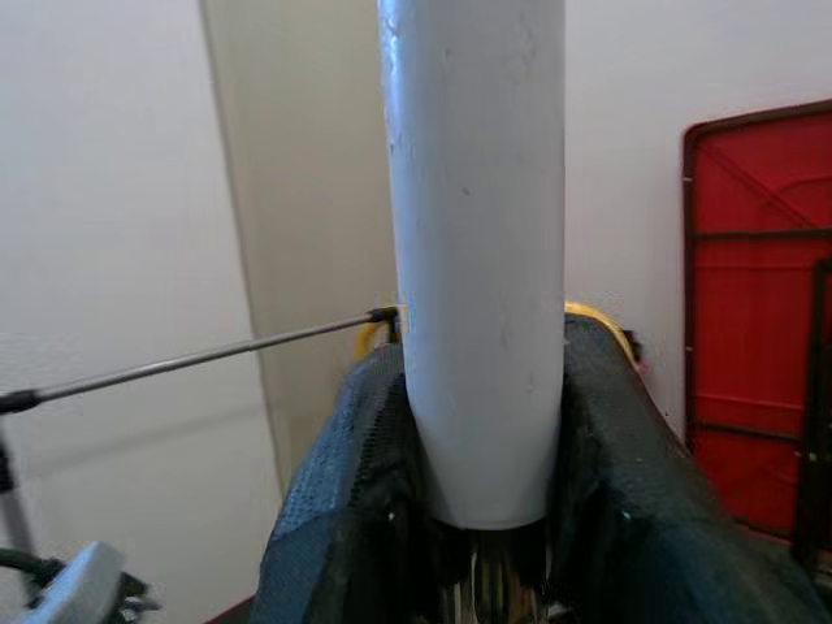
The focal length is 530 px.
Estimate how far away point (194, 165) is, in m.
0.96
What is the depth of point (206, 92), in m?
0.97
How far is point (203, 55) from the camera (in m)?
0.97
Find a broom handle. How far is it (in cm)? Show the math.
Location: (480, 248)
Endpoints: (397, 264), (563, 264)
Apparent size = 563 - 397 = 166 px
Actual size: about 2.1 cm
Distance = focal length * actual size / apparent size = 530 * 2.1 / 166 = 6.7 cm
